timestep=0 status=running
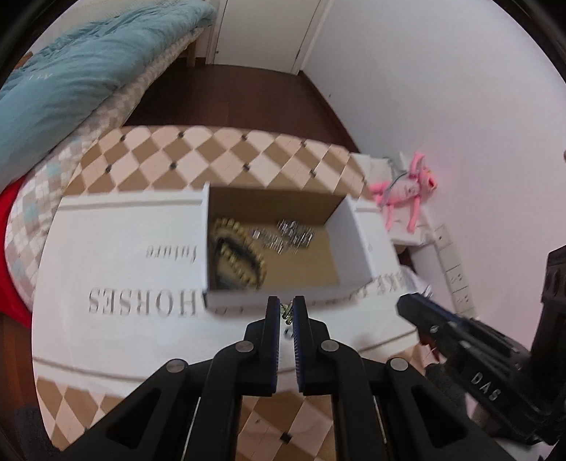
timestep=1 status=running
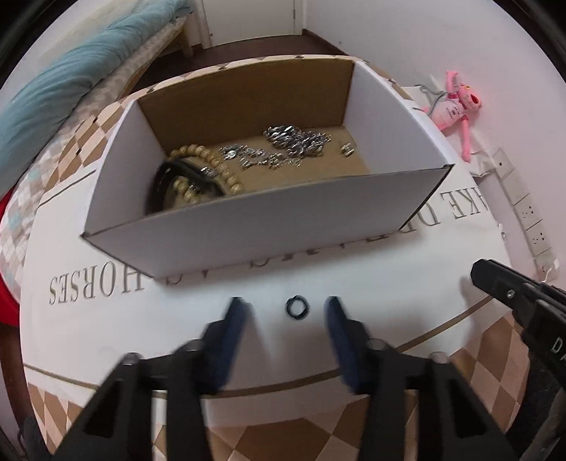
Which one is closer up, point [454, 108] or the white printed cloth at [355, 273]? white printed cloth at [355, 273]
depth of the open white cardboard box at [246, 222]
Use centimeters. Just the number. 9.3
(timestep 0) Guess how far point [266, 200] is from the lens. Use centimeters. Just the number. 26.9
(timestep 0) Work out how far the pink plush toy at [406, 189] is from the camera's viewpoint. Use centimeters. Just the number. 77.3
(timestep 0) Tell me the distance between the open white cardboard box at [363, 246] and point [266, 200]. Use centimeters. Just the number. 12.6
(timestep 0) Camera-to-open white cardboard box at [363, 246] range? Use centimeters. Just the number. 24.6
